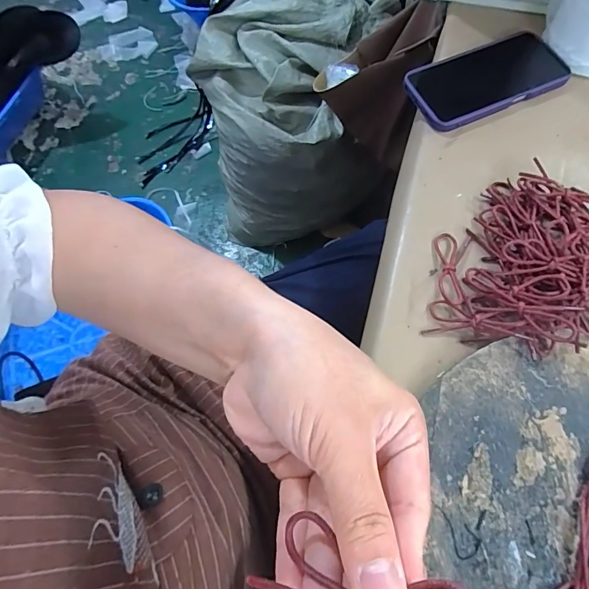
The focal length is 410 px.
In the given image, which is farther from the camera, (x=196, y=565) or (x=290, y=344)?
(x=196, y=565)

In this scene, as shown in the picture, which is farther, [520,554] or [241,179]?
[241,179]

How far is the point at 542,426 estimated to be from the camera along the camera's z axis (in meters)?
0.285

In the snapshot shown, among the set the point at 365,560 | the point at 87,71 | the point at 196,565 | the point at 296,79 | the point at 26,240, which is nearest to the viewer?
the point at 365,560

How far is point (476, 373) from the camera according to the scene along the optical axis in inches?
11.88

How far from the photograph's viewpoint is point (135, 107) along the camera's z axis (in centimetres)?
124.4

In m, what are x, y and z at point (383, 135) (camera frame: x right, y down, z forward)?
(0.155, -0.271, 0.674)

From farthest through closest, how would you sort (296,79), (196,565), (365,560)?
1. (296,79)
2. (196,565)
3. (365,560)

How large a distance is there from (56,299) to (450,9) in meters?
0.505

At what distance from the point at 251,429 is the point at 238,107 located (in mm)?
731

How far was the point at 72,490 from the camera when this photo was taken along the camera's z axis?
0.242 metres

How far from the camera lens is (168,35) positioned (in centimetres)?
131.6

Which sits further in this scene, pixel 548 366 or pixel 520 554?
pixel 548 366

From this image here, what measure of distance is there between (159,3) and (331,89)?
1076mm

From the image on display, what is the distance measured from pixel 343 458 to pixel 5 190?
24.9cm

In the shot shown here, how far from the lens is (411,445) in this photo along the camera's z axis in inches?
6.59

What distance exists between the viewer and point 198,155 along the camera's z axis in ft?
4.002

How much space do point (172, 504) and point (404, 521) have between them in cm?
22.7

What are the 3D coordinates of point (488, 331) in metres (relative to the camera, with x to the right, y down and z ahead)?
(0.152, 0.028, 0.313)

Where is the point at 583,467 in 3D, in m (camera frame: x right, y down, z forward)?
(0.197, 0.116, 0.274)

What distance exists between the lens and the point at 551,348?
30.0 cm

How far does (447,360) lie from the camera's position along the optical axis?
1.054 feet
